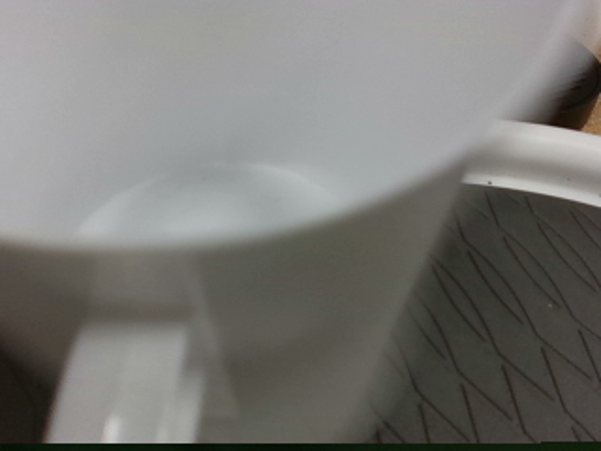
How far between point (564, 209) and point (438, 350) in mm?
55

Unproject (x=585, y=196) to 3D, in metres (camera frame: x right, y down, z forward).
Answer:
(0.070, -0.007, 0.148)

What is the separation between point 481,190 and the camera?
151mm

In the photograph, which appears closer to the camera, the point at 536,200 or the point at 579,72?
the point at 536,200

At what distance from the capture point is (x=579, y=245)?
0.140m

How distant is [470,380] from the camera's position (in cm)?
11.7

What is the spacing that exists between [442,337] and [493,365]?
0.011 m

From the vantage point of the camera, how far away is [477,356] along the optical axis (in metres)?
0.121

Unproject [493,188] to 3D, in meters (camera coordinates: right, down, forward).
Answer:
(0.048, -0.009, 0.151)

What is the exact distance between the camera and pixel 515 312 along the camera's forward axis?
5.04 inches

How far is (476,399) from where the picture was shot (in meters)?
0.115

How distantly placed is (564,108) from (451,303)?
329mm

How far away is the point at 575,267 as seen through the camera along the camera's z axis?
0.136 m

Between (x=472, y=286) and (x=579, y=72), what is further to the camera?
(x=579, y=72)

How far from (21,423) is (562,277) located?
0.119 meters

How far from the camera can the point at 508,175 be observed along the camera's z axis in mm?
153

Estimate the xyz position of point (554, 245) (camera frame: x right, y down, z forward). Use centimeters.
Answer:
(5.9, 0.5, 14.0)

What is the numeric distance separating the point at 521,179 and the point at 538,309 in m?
0.039

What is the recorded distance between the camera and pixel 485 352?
0.121m

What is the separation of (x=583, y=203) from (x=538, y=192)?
0.011 meters
